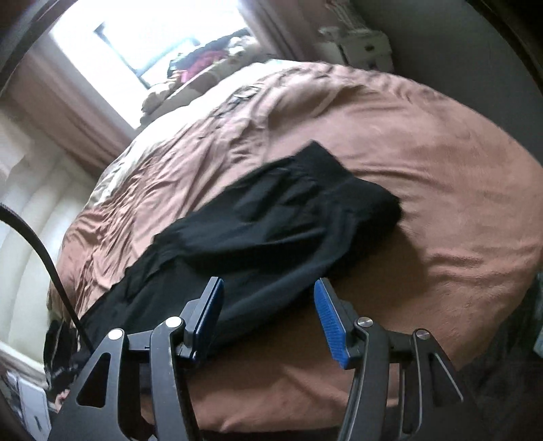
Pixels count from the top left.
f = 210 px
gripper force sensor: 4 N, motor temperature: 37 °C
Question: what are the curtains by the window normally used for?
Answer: blocking light and giving privacy

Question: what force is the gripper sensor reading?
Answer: 4 N

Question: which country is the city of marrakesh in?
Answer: morocco

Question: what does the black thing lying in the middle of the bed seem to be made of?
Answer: it looks like it's made of soft fabric.

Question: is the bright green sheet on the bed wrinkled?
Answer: the sheet is wrinkled in places, but it's a pinkish brown, not bright green.

Question: Find how much deeper point (221, 166) is than the bed at (441, 190) in this image. No need to be exact.
Answer: 24 centimetres

